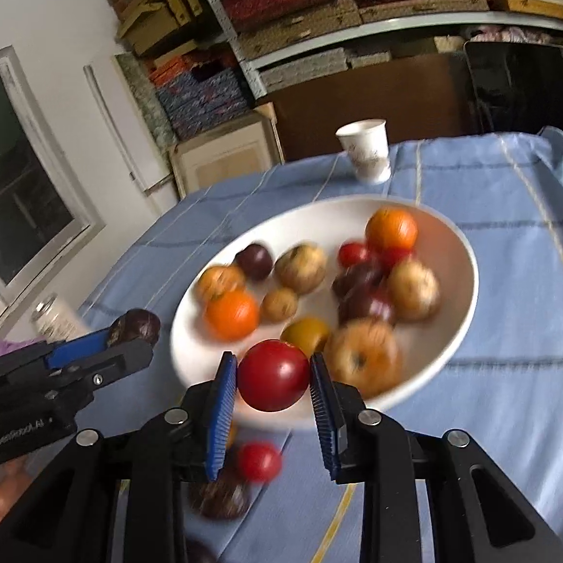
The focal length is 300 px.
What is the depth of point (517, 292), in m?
0.182
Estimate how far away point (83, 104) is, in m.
1.073
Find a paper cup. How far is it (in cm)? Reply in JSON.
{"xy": [365, 140], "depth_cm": 36.6}
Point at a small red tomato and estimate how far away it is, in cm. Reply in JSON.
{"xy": [260, 461], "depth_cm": 15.1}
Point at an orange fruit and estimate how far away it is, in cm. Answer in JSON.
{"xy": [229, 314], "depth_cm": 23.4}
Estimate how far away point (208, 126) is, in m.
1.451
